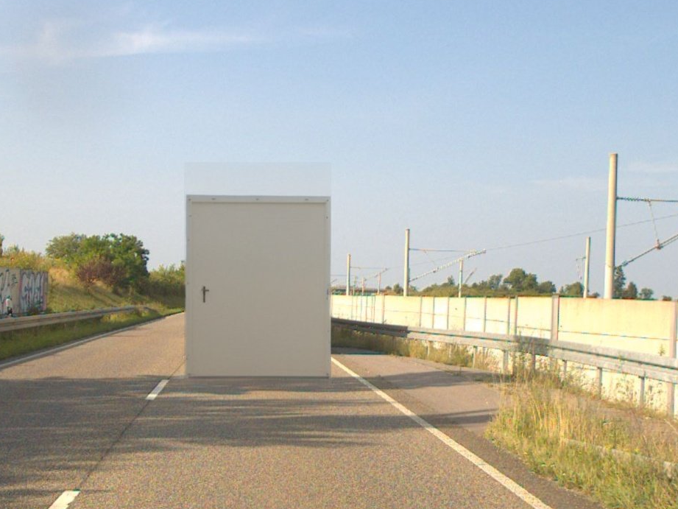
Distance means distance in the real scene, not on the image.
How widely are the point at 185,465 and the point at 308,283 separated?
19.7m

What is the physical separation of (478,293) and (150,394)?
4314 centimetres

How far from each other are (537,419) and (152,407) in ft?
17.5

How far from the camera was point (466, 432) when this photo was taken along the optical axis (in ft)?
42.8

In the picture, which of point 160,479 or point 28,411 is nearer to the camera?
point 160,479

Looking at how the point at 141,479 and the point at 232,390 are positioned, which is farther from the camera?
the point at 232,390

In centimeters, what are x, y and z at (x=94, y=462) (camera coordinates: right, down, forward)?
(-216, 175, 1035)

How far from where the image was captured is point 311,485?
9365 mm

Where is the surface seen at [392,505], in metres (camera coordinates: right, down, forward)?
(0.38, 1.73, 8.56)

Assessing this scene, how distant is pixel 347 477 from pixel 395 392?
837cm

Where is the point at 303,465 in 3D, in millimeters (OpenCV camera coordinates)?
(-316, 1786, 10506)

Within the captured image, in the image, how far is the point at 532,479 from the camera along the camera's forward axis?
9921 mm

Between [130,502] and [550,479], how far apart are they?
357 cm

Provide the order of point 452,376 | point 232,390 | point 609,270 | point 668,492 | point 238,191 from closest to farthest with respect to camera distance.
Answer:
point 668,492
point 232,390
point 452,376
point 238,191
point 609,270

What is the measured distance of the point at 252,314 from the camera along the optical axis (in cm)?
3367

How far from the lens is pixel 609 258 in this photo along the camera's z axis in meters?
39.1

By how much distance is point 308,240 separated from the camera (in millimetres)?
30354

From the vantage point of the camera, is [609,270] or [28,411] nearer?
[28,411]

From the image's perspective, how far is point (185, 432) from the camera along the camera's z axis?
1265 centimetres

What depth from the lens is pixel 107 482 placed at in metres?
9.38

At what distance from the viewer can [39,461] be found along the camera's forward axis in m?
10.4

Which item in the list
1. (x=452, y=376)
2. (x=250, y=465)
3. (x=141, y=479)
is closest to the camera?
(x=141, y=479)

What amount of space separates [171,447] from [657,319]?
24.2 m
